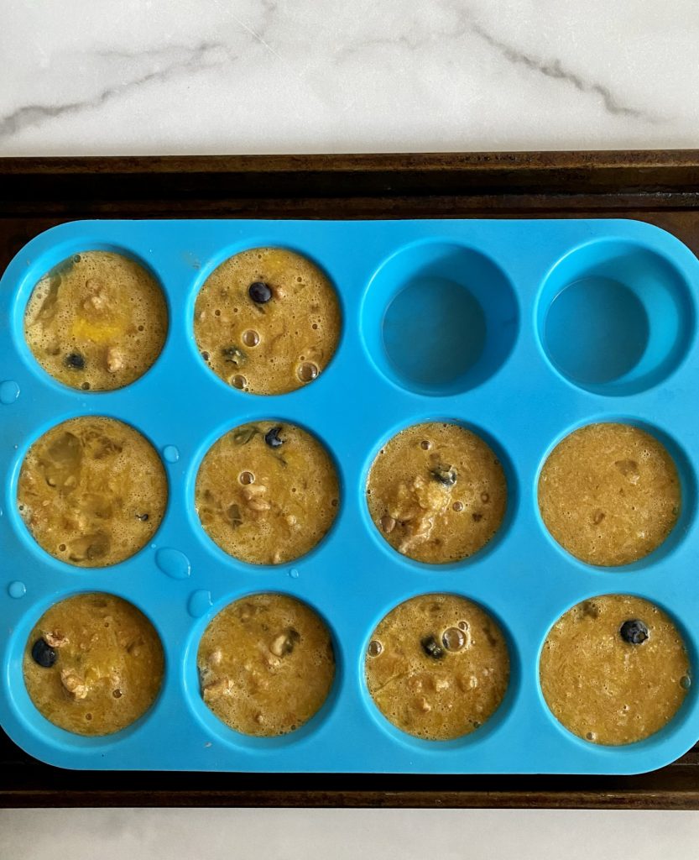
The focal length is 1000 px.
In camera coordinates, the muffin batter at pixel (615, 670) has a depth of 43.7 centimeters.
From the look of it, the surface at (13, 71) is 48.9 centimeters from the camera.
In camera coordinates, the round mold well at pixel (223, 727) has a depth of 43.8 centimeters.
The muffin batter at pixel (615, 670) and the round mold well at pixel (223, 727) are 17.3 centimeters apart.
The surface at (432, 30) sits 48.2 centimeters from the camera.
